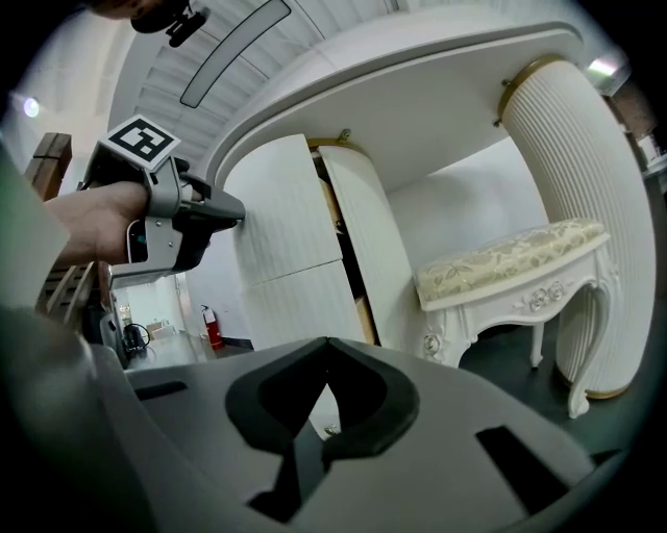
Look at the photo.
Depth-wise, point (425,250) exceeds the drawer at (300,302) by 15 inches.
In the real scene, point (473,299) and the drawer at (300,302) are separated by 9 inches, point to point.
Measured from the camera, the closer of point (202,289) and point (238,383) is point (238,383).
